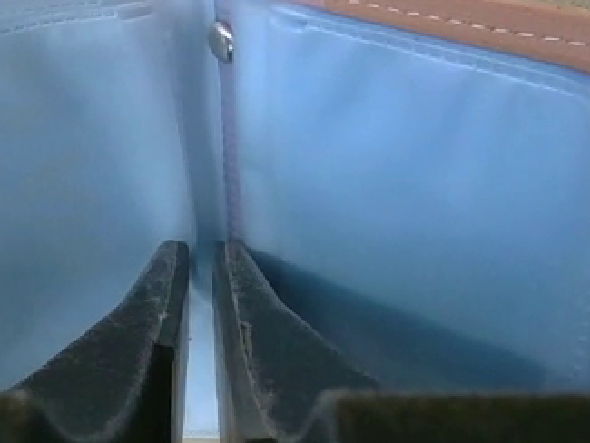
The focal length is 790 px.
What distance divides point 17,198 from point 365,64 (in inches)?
2.56

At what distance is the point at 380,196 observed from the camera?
115 millimetres

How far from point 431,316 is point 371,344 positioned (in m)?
0.014

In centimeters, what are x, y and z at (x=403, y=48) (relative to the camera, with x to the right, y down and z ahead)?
(1.4, -2.3, 10.4)

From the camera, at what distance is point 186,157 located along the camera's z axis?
14.0 centimetres

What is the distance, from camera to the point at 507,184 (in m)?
0.101

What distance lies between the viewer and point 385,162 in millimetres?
112

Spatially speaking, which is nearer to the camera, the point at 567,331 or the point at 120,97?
the point at 567,331

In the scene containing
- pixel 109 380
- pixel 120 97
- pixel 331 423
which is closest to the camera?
pixel 331 423

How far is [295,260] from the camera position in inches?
5.24

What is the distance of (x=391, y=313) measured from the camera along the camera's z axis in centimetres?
12.2

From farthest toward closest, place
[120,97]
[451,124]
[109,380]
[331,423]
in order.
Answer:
[120,97] → [451,124] → [109,380] → [331,423]

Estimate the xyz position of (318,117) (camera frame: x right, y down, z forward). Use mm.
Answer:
(3, -16, 118)

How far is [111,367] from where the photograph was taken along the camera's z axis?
85 millimetres

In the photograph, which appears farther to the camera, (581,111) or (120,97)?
(120,97)

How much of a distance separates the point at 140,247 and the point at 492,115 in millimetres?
73

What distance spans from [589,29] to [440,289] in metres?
0.040

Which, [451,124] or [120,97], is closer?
[451,124]

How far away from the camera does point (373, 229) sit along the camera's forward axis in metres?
0.119

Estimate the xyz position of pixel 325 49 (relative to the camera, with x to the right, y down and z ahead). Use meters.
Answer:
(0.004, -0.025, 0.113)

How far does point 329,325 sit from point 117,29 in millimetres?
61

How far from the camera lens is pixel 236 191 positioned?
0.456 ft

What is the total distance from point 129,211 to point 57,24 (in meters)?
0.036
